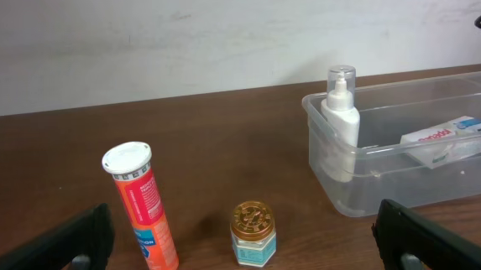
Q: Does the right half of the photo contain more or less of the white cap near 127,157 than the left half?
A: less
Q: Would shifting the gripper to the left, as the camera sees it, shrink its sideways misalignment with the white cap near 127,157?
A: yes
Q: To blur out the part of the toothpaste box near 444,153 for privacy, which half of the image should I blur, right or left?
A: right
